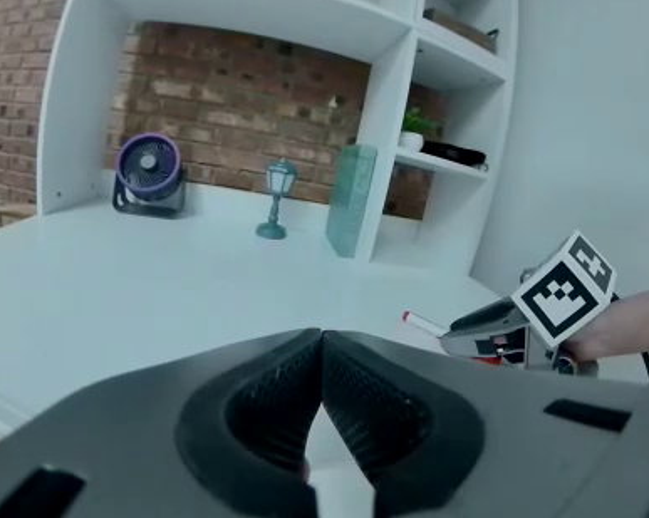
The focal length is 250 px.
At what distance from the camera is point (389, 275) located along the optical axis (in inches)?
20.39

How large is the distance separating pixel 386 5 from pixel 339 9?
212 mm

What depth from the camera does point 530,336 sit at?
0.209 meters

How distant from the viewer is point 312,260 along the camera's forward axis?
516mm

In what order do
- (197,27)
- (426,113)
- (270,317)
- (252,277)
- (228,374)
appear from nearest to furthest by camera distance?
(228,374)
(270,317)
(252,277)
(197,27)
(426,113)

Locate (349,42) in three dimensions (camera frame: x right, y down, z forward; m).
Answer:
(0.065, -0.510, 0.466)

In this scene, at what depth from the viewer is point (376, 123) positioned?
50.5 cm

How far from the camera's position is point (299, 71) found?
59.8 centimetres

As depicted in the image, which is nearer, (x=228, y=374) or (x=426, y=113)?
(x=228, y=374)

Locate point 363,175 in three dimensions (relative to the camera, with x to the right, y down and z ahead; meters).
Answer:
(0.081, -0.171, 0.498)

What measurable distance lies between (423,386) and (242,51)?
32.03 inches

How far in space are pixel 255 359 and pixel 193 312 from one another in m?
0.241

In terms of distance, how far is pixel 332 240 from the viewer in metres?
0.619

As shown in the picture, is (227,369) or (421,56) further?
(421,56)

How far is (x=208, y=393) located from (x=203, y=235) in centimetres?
50.3

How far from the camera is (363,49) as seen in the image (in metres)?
0.489

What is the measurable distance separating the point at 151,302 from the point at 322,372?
0.866ft

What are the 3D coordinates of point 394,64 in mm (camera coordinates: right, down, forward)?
(153, -400, 421)

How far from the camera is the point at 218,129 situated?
62.1cm

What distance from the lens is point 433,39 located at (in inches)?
14.23

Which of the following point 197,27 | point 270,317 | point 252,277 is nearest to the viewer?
point 270,317

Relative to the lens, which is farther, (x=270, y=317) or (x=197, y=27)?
(x=197, y=27)

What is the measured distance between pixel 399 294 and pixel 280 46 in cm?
72.0
